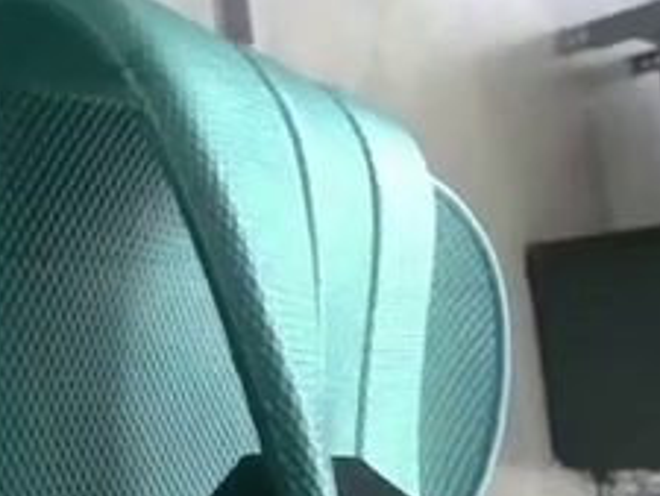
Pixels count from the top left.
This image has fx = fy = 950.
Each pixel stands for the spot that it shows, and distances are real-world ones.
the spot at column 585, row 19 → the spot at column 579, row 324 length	106.6 centimeters
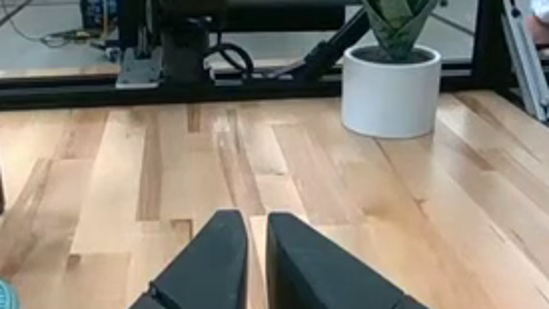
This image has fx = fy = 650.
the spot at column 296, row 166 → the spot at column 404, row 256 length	15.4 centimeters
